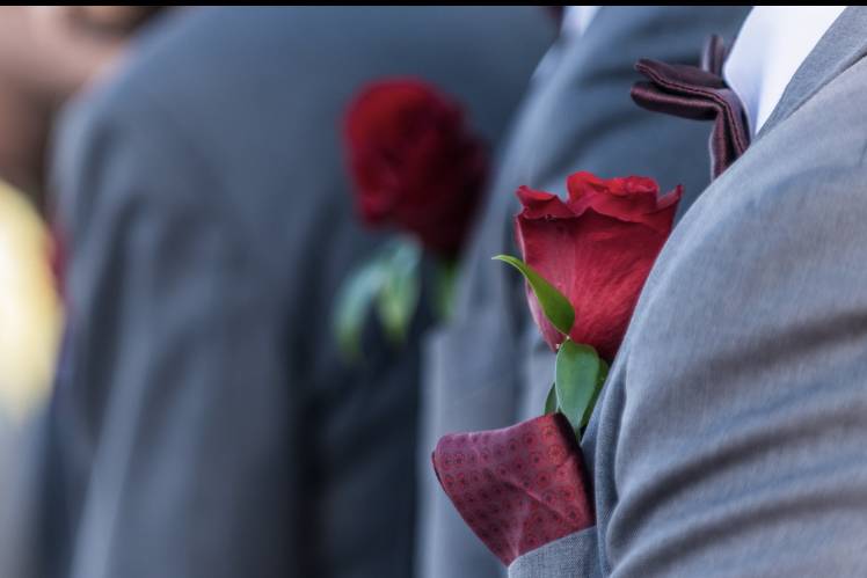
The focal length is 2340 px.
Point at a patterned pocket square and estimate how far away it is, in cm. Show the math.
Location: (517, 483)
Edge pixels: (434, 462), (590, 503)
Size in pixels = √((590 - 434)² + (503 - 462)²) = 161 px
True size ≈ 5.3 cm
Distance from the camera = focal length × true size / size in pixels = 2340 × 5.3 / 161 = 77.0 cm
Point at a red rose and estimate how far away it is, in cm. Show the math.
Location: (595, 251)
Edge pixels: (574, 339), (611, 180)
Size in pixels = √((611 - 574)² + (339 - 180)²) = 163 px
True size ≈ 5.6 cm
Distance from the camera = focal length × true size / size in pixels = 2340 × 5.6 / 163 = 80.4 cm
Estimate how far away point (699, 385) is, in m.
0.70
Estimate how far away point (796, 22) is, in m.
0.84
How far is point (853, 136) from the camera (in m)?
0.70
